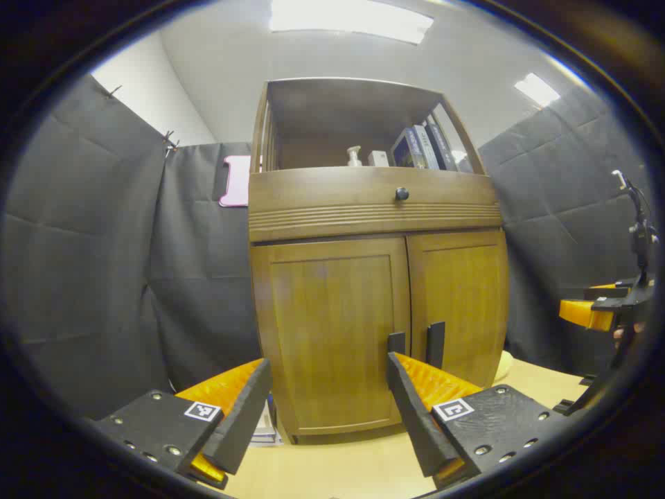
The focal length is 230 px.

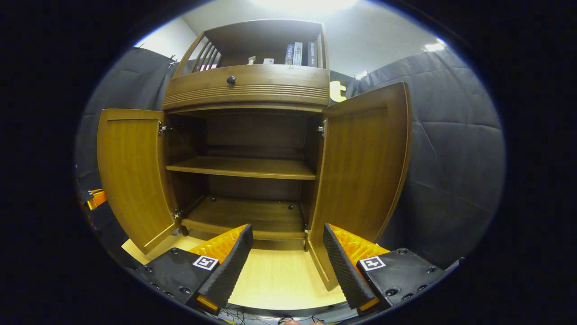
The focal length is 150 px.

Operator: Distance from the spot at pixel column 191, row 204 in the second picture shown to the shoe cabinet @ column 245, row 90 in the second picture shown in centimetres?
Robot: 66.0 cm
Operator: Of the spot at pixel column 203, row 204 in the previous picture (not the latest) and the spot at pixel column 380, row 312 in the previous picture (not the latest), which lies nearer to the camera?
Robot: the spot at pixel column 380, row 312 in the previous picture (not the latest)
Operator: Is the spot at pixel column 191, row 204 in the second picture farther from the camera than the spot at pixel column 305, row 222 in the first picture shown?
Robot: yes
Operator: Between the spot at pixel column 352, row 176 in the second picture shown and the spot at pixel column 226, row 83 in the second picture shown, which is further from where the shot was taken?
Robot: the spot at pixel column 226, row 83 in the second picture shown
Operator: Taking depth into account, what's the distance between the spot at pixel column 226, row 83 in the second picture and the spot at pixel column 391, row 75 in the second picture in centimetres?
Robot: 112.3 cm
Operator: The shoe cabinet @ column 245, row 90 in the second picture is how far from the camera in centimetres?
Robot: 34.6 cm
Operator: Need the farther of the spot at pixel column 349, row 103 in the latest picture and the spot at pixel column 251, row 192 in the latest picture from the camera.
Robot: the spot at pixel column 251, row 192 in the latest picture
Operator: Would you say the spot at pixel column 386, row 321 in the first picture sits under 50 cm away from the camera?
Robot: yes
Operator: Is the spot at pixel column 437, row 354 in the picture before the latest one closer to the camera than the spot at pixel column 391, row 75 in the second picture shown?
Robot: yes
